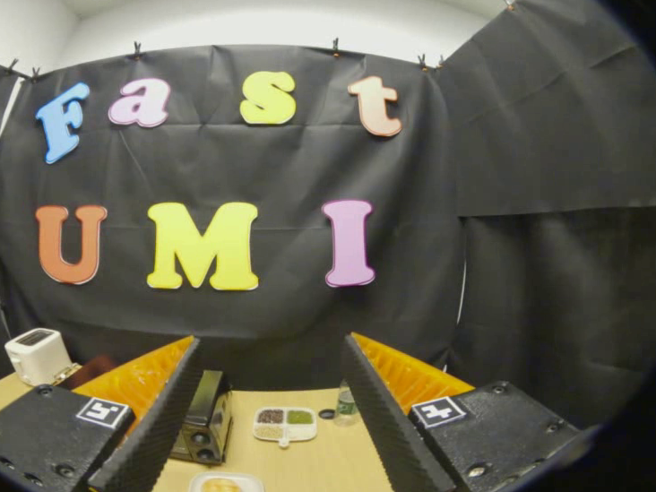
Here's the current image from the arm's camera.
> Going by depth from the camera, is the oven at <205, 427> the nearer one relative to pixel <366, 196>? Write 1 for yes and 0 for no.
1
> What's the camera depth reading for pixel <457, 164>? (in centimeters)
About 100.5 cm from the camera.
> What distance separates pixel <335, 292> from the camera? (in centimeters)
Approximately 90.8 cm.
